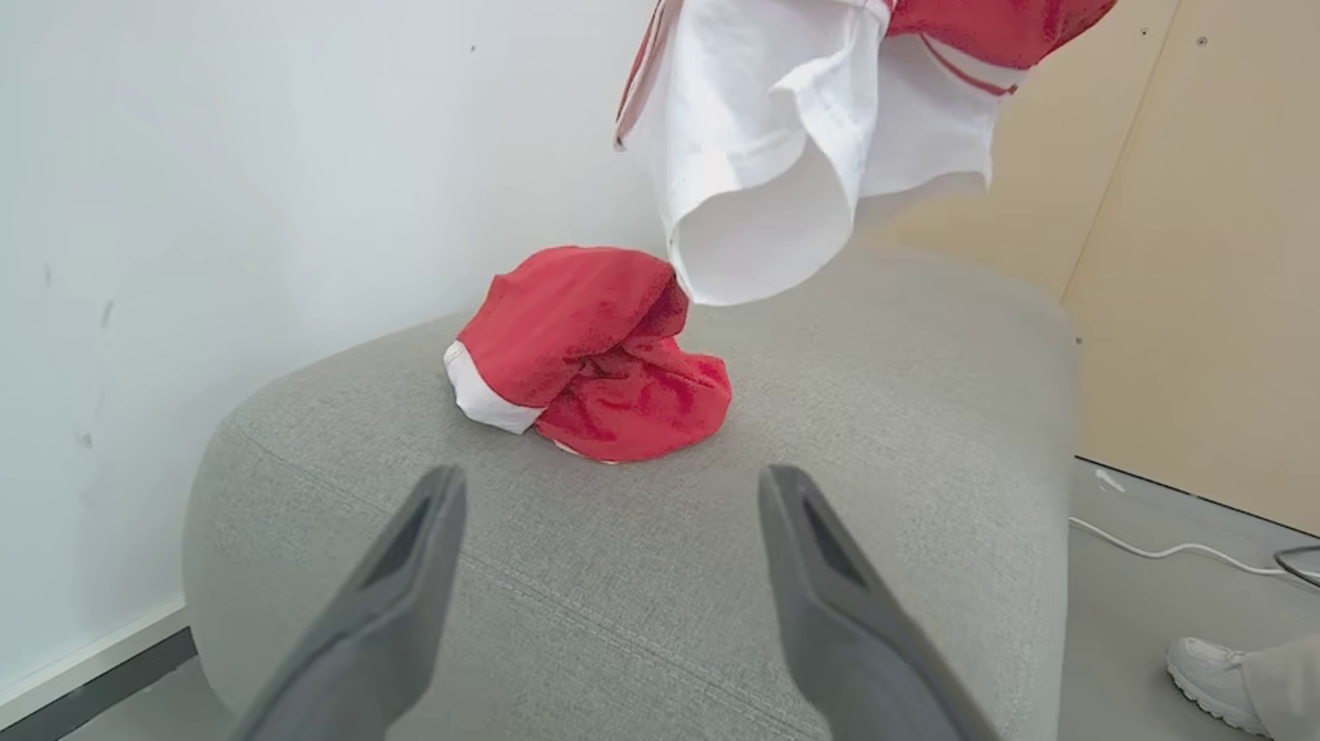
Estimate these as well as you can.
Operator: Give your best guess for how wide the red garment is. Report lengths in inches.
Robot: Measured across, the red garment comes to 4.8 in.
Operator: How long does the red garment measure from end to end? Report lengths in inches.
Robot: Taking its longest dimension, the red garment measures about 7.0 in.
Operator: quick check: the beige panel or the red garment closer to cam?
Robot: Looking at the beige panel and the red garment, what sits nearer the lens is the red garment.
